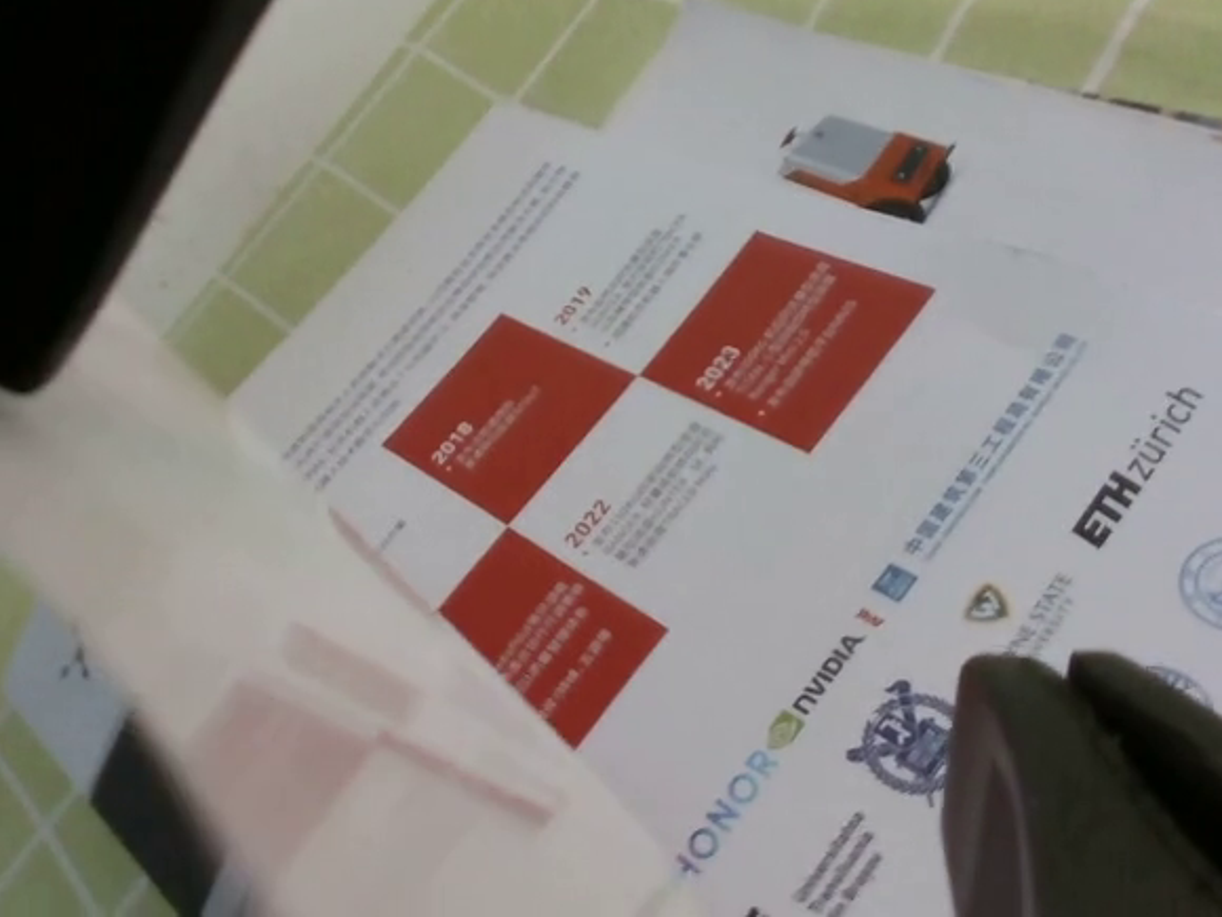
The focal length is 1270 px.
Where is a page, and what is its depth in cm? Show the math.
Pixel: (732, 454)
Endpoints: (540, 709), (1024, 252)
Apparent size = √((1024 - 540)² + (709 - 252)²) = 666 px
True size ≈ 13.9 cm
Distance = focal length × true size / apparent size = 1270 × 13.9 / 666 = 26.5 cm
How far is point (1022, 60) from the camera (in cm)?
31.6
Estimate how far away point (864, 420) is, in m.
0.264
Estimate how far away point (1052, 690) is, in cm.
10.1
